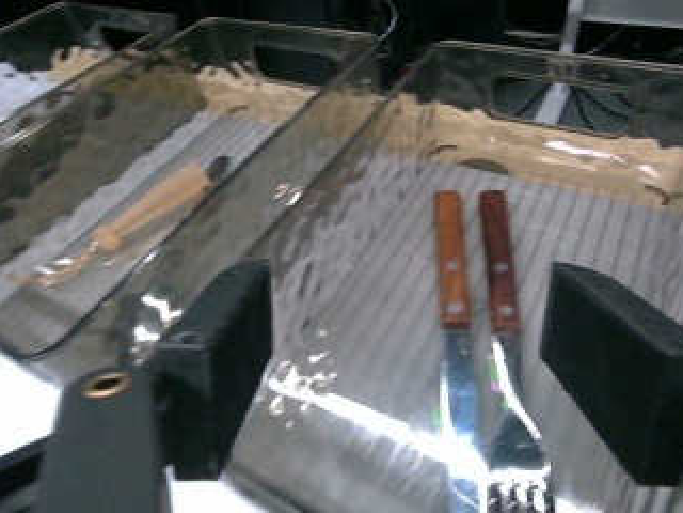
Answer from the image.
### Tell me how far into the scene the light wooden utensil seen at [150, 201] sits, measured from the camera. A rough figure will do. Use a full sentence.
The z-distance from the camera to the light wooden utensil seen at [150, 201] is 0.31 m.

### camera to the fork seen at [509, 426] distance pls
A rough figure will do. Use a full sentence.
Looking through the camera, the fork seen at [509, 426] is about 0.19 m away.

### How far does the spot at pixel [82, 306] lie from the point of view of this shot? A rough figure will do. Use a full sentence.
The spot at pixel [82, 306] has a depth from the camera of 0.28 m.

### From where this photo was taken, how far away is the spot at pixel [321, 125]? A rough figure will do. Use a full sentence.
The z-distance from the camera to the spot at pixel [321, 125] is 0.27 m.

### Not the pixel distance, the real one: how far is the light wooden utensil seen at [150, 201] from the fork seen at [509, 426]? A rough figure will do. Use a full sentence.
In the real scene, the light wooden utensil seen at [150, 201] and the fork seen at [509, 426] are separated by 0.25 m, point to point.

### Work out how far the spot at pixel [445, 216] is from the camera's viewpoint. A rough figure will do. Use a full sentence.
Measured from the camera, the spot at pixel [445, 216] is 0.27 m away.

### Please report the distance between the lens and the spot at pixel [242, 208]. A rough figure will do. Use a full sentence.
Judging by eye, the spot at pixel [242, 208] is 0.23 m from the camera.

### Depth reading at the spot at pixel [517, 402]? A rough figure will do. Use a full sentence.
Judging by eye, the spot at pixel [517, 402] is 0.20 m from the camera.

